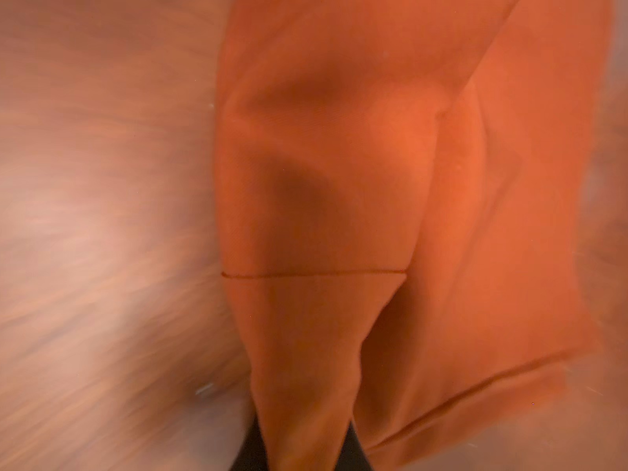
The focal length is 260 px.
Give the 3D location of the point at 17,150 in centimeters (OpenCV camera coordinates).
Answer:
(-8.6, -2.3, 7.3)

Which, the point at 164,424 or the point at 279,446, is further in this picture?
the point at 164,424

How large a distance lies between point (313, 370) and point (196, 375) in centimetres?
4.8

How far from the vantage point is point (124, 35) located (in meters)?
0.082

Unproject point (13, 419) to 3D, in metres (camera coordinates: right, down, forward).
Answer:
(-0.092, 0.052, 0.077)

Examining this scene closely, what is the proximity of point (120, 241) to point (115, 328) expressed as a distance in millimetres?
27

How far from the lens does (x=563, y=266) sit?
181mm

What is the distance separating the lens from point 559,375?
199 millimetres

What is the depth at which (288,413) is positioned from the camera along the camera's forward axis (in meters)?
0.071

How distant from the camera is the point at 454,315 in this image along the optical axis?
141mm

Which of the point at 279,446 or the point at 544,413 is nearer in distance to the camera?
the point at 279,446

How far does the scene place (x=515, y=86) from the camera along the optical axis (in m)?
0.139

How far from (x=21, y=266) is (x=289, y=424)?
8.8 cm

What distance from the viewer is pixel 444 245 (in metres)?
0.127

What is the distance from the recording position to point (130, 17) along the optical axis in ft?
0.269

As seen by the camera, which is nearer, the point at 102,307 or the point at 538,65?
the point at 102,307
